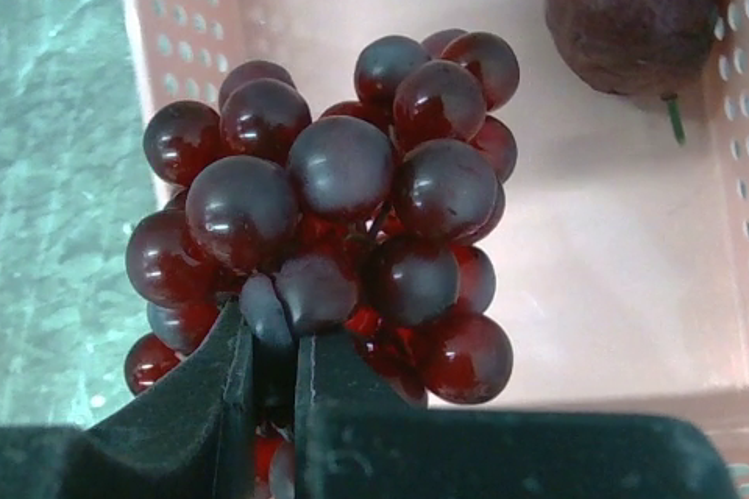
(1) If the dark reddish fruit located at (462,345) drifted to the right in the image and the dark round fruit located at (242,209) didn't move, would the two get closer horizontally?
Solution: No
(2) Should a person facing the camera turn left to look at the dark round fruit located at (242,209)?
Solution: No
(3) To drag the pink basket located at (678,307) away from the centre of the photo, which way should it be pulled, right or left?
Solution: Right
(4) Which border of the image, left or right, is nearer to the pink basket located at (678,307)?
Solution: Right
